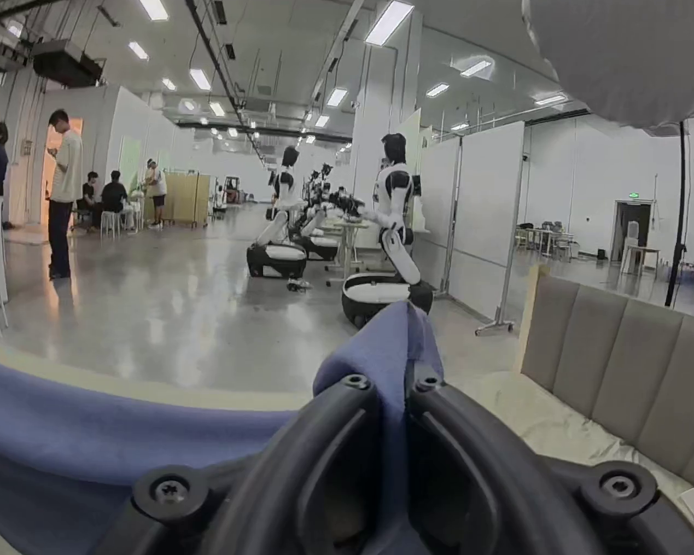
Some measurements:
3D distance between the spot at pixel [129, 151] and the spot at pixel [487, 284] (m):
7.52
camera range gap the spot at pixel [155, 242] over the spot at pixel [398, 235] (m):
2.64
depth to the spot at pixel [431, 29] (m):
5.36
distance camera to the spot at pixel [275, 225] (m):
3.65
